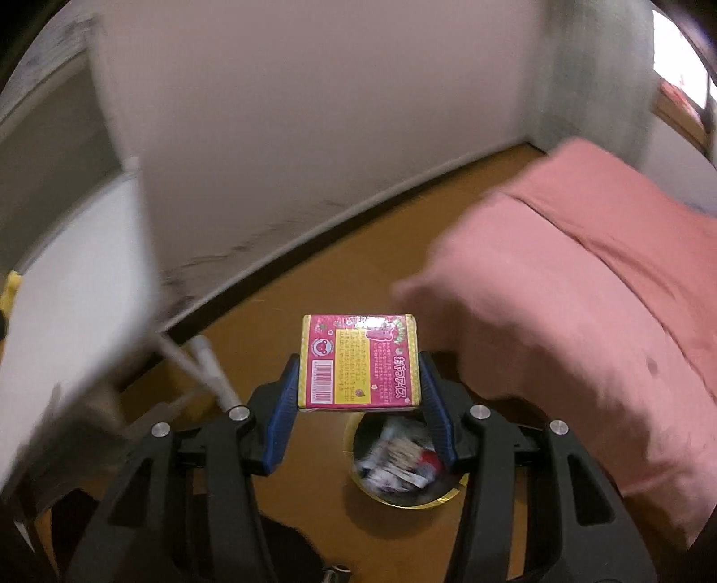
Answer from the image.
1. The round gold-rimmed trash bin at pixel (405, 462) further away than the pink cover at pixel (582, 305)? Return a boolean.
true
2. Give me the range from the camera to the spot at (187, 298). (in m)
It's 0.830 m away.
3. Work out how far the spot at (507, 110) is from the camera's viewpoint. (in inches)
I'd say 60.6 in.
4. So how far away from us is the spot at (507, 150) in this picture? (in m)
Approximately 1.990 m.
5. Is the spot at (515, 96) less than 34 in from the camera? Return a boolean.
false
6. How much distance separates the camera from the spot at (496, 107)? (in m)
Estimated at 1.426 m.
